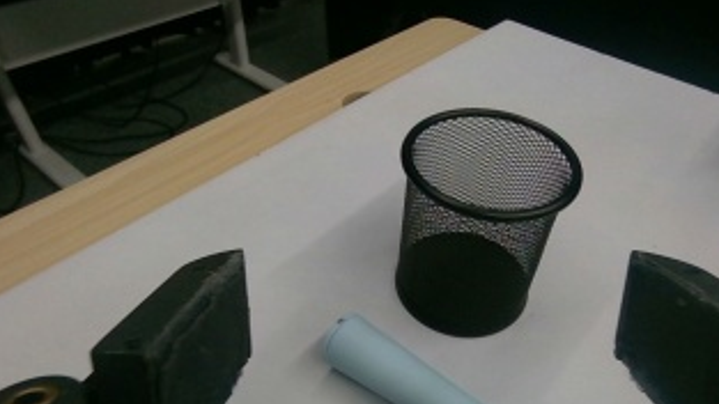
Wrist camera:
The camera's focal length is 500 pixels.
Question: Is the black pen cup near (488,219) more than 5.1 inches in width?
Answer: no

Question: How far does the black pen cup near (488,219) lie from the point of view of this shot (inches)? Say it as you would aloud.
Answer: nine inches

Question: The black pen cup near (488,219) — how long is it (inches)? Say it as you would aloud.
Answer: five inches

